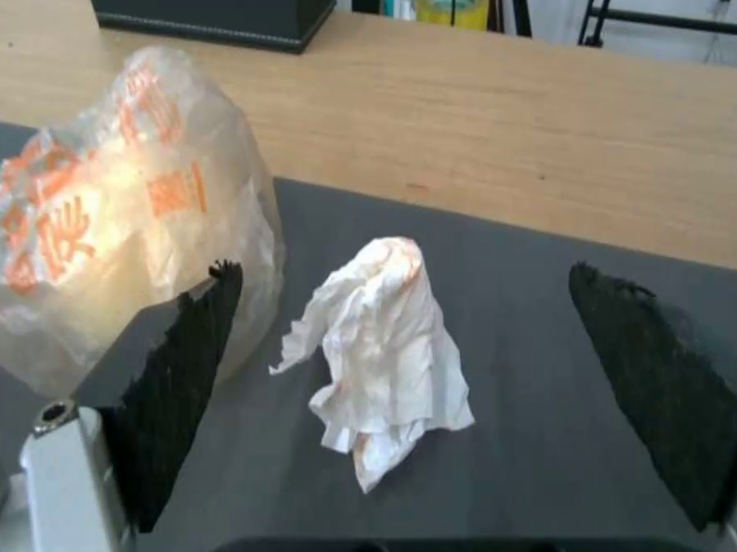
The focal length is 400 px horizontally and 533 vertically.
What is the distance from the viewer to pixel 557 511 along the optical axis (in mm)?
120

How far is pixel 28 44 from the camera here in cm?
32.2

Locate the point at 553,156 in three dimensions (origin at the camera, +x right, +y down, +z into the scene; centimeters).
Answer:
(11.6, -5.6, 24.8)

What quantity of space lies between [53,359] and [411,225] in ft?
0.47

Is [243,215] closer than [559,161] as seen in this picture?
Yes

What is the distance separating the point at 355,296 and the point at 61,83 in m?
0.29

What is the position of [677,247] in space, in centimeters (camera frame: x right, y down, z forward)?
(15.6, -1.1, 19.8)

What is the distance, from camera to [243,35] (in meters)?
0.35

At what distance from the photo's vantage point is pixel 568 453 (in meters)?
0.13

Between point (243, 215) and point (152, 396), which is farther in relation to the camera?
point (243, 215)

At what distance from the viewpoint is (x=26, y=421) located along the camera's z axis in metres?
0.13

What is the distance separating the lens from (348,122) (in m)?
0.26

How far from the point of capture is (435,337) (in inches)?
5.59

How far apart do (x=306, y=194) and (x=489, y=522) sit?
14.2cm

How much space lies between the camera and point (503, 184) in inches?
8.89

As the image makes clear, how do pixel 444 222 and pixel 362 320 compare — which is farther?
pixel 444 222

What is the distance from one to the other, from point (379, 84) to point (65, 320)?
9.39 inches
